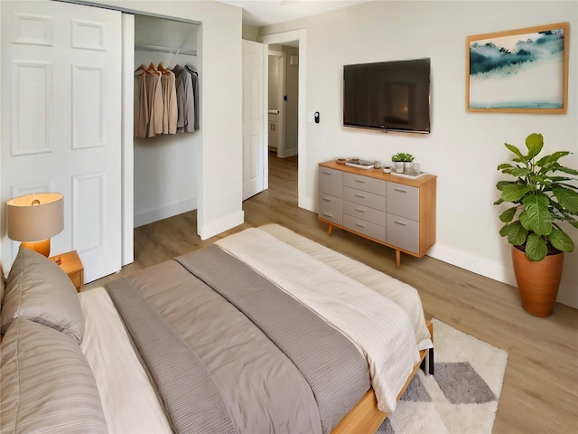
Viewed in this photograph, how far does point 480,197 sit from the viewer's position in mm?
3150

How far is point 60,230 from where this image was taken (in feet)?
7.80

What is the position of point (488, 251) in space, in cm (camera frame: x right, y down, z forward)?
(167, 29, 317)

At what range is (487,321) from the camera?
8.41 feet

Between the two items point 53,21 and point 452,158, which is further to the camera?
point 452,158

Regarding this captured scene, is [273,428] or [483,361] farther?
[483,361]

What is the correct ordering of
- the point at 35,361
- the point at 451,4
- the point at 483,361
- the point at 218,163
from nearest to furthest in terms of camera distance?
the point at 35,361, the point at 483,361, the point at 451,4, the point at 218,163

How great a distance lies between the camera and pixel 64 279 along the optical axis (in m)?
1.64

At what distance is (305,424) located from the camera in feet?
3.98

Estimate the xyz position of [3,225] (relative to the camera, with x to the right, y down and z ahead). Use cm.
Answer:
(-189, 6, 250)

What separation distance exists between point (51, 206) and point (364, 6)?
334 cm

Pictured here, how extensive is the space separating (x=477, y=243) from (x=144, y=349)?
2.83 metres

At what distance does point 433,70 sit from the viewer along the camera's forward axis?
10.8 ft

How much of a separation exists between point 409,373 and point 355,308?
380mm

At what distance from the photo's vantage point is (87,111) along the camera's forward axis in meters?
2.82

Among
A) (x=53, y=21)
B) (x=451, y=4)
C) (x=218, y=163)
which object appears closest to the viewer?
(x=53, y=21)

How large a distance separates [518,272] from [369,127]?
194 cm

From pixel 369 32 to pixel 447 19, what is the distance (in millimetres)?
837

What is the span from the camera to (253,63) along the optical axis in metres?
5.08

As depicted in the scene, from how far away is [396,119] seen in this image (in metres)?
3.58

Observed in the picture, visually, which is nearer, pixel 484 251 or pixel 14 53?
pixel 14 53

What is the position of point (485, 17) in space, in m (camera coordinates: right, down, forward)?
(1.51, -1.53, 2.91)

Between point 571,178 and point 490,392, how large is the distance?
1528 mm
